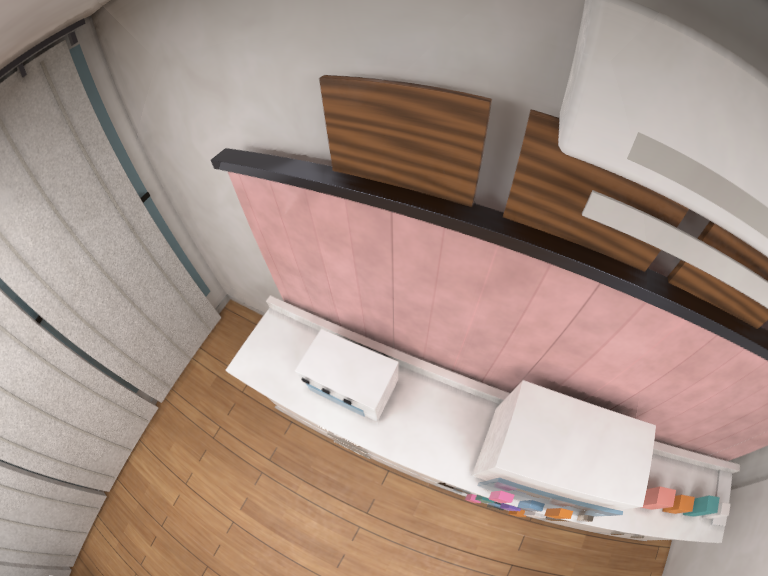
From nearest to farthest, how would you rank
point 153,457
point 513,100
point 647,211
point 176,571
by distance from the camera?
point 647,211
point 513,100
point 176,571
point 153,457

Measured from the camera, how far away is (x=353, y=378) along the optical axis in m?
1.58

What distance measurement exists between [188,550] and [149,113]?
10.838ft

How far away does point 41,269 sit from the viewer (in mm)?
1285

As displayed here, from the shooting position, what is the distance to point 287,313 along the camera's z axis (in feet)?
6.74

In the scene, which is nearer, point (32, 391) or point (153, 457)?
point (32, 391)

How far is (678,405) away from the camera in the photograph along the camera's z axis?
1109 mm

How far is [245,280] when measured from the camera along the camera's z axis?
107.89 inches

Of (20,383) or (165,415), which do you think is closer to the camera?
(20,383)

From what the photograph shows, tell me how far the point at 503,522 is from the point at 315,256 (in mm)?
2384

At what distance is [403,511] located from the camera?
216.0 centimetres

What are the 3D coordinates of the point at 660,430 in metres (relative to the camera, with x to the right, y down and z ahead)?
(1.578, 0.813, 1.331)

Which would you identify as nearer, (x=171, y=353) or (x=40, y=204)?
(x=40, y=204)

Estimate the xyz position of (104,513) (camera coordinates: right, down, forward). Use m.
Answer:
(-2.723, 2.197, 1.911)

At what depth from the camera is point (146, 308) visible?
7.331ft

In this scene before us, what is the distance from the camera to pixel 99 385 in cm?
189.3

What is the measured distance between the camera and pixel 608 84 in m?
0.43

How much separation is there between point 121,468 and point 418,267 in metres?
3.32

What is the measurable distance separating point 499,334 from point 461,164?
0.77 m

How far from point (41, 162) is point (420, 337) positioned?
7.912 feet

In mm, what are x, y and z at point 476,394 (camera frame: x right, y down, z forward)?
(509, 586, 1736)

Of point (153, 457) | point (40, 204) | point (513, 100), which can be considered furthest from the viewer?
point (153, 457)

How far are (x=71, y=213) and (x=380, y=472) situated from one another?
2.86m
